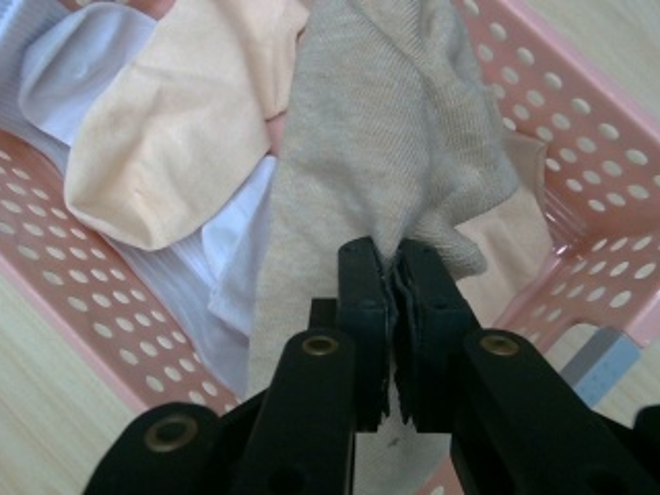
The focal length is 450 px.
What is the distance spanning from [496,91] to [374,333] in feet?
0.583

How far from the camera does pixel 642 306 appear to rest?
0.159 m

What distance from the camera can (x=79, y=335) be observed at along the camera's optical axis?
0.170 m

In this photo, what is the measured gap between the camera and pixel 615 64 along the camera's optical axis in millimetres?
249

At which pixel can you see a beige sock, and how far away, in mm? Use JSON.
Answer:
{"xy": [372, 135], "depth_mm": 112}

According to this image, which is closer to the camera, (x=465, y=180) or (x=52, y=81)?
(x=465, y=180)

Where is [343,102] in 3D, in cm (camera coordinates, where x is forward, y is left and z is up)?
(12.1, -0.4, 3.9)

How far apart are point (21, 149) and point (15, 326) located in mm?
100

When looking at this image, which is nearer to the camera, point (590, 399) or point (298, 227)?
point (298, 227)

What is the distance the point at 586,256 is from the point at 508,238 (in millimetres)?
39

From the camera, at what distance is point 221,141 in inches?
9.28

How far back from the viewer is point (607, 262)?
0.200m

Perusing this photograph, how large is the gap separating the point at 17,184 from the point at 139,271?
0.233ft

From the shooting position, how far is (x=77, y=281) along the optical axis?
0.647ft

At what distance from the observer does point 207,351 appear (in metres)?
0.225

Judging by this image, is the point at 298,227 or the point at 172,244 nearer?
the point at 298,227

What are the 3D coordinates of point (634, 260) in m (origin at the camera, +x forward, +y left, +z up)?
(0.183, -0.128, -0.006)

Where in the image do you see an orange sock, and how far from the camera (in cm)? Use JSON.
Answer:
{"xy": [168, 135], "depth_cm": 23.3}

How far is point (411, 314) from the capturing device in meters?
0.083
